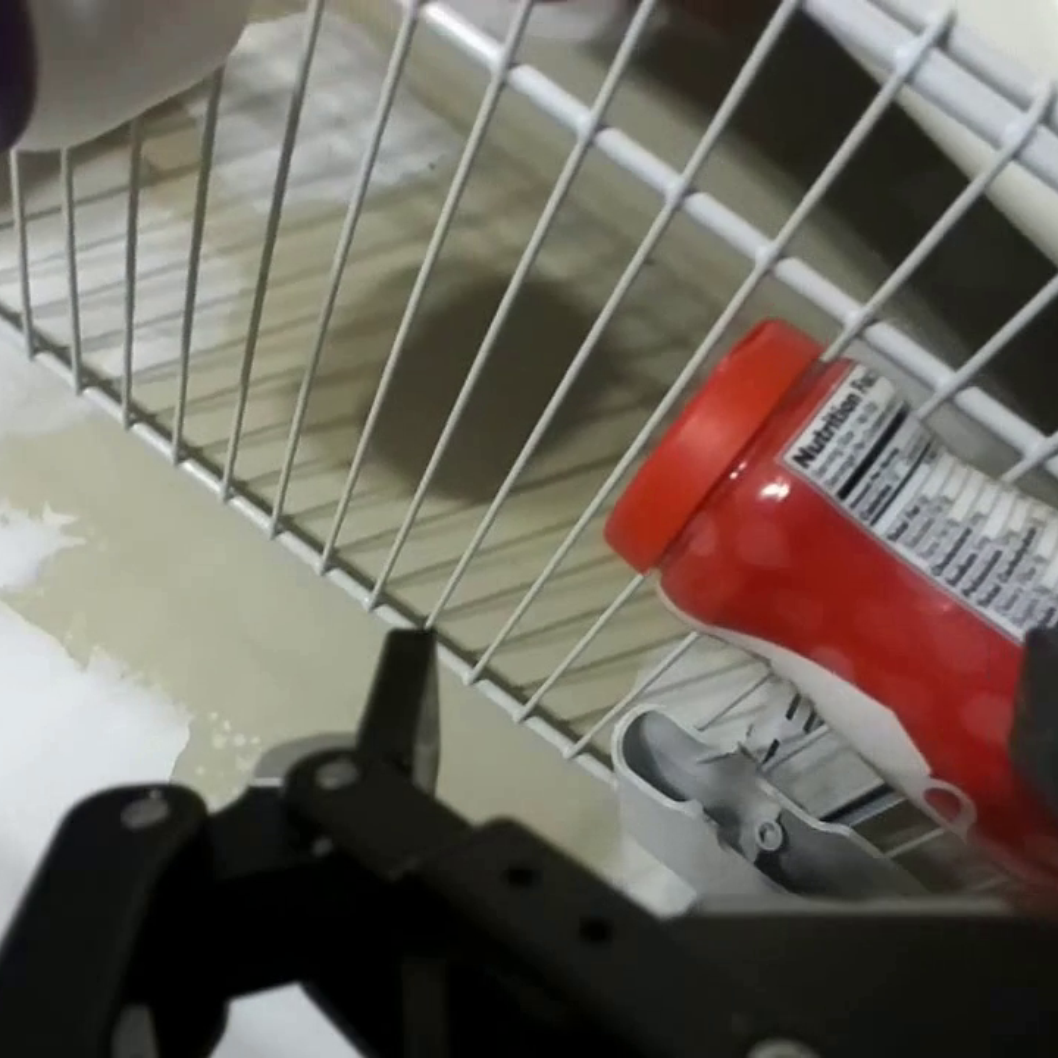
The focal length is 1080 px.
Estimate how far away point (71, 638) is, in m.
0.426
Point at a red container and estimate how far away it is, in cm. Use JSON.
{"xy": [844, 548], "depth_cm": 21.3}
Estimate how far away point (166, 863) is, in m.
0.100
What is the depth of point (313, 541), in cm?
48.2
